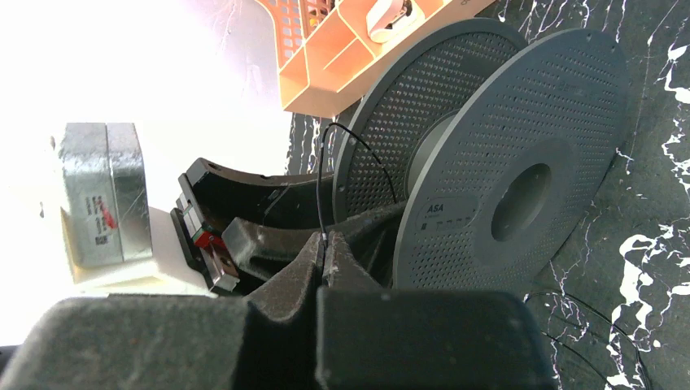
point 217,84 vs point 578,222, which is further away
=> point 217,84
How far off is point 163,60 from whoever took this picture (centimetres)? Number only.
=> 57.7
closer one? point 627,223 / point 197,101
=> point 627,223
What's the range from the camera to point 485,208 (centimetres)? Number only.
=> 19.8
Report the depth value at point 106,153. (in centimetres) Number only.
=> 11.7
Between point 485,208 and point 627,223, how far is it (centimetres)? Number only.
=> 14.0
